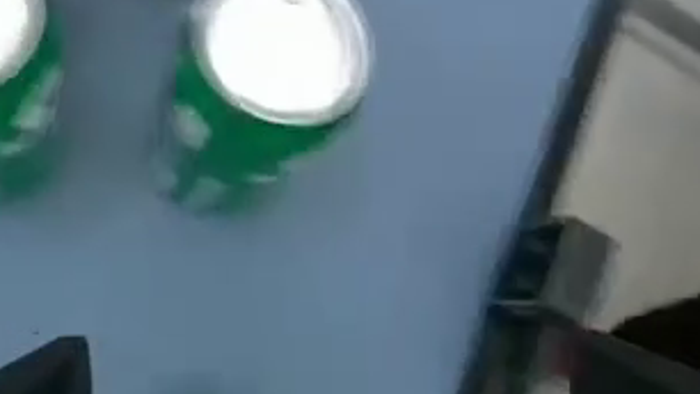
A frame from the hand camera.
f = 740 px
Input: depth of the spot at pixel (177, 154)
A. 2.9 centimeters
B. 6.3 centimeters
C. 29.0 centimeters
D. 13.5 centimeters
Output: C
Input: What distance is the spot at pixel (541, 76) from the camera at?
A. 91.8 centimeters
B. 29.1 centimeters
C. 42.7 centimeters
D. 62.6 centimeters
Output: C
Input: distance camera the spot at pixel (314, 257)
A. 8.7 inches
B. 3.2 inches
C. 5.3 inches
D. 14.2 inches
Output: D
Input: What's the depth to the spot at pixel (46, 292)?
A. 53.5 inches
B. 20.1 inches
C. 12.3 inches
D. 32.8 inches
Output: C
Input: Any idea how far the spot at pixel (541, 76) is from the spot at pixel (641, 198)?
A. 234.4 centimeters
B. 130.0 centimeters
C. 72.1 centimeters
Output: B
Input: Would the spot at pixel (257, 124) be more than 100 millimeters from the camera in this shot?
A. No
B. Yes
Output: B
